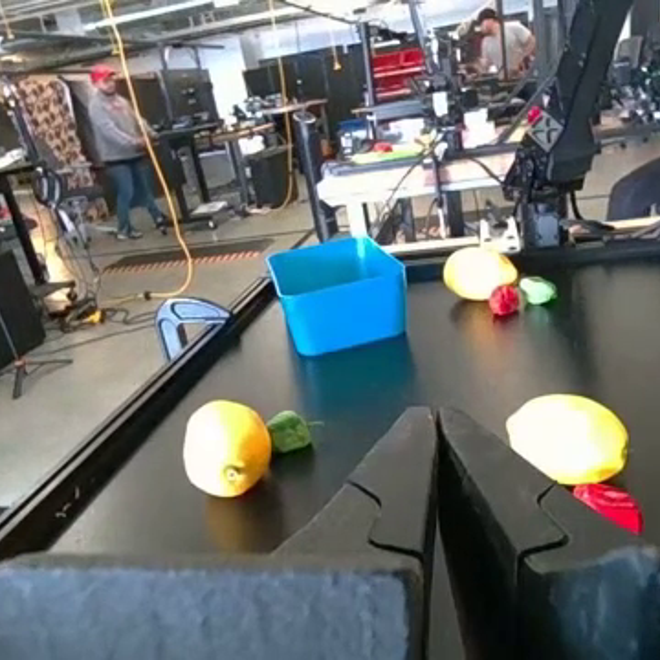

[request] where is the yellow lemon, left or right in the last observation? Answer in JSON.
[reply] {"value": "left"}
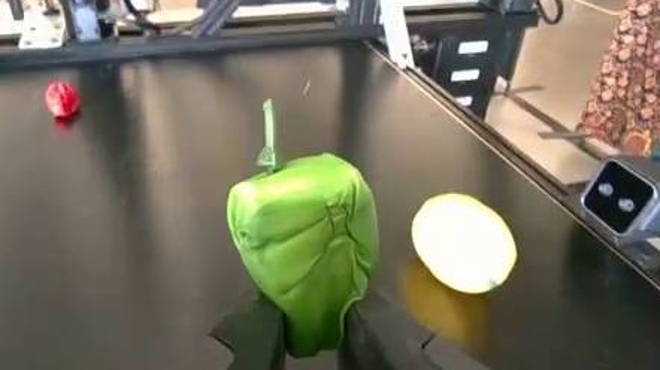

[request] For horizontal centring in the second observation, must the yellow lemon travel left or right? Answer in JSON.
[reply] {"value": "left"}
